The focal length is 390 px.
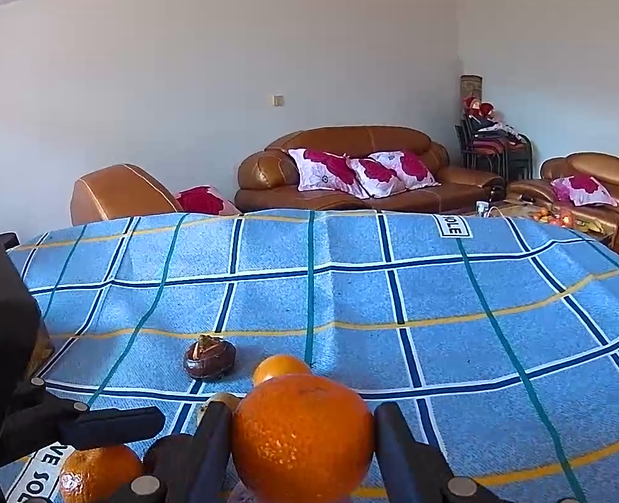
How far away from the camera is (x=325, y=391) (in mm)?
108

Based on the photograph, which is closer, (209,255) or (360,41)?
(209,255)

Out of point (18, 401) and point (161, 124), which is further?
point (161, 124)

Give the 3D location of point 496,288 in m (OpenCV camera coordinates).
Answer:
(0.173, 0.029, 0.326)

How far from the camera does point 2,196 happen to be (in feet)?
6.160

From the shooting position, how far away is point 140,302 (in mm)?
360

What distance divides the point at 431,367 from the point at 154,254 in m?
0.316

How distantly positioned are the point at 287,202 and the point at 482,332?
6.846 feet

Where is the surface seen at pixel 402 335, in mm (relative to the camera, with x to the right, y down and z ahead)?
(74, 65, 293)

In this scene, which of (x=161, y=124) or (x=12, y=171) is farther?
(x=161, y=124)

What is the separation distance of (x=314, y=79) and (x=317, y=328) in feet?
10.030

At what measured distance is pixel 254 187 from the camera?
262.9 centimetres

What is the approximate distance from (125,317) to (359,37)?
3490 millimetres

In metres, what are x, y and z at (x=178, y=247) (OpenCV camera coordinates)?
(-0.145, -0.008, 0.413)

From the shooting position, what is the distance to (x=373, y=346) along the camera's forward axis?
0.283m

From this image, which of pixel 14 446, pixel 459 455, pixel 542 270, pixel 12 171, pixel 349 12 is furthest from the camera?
pixel 349 12

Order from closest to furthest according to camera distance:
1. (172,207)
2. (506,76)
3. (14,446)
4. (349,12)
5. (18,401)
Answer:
(14,446), (18,401), (172,207), (349,12), (506,76)

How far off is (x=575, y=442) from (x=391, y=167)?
2798 mm

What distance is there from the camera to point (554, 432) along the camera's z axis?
17.9 centimetres

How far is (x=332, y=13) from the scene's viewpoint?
9.539ft

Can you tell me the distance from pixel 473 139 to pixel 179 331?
393.7 cm

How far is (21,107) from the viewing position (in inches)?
71.31

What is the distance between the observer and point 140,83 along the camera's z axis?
2249mm
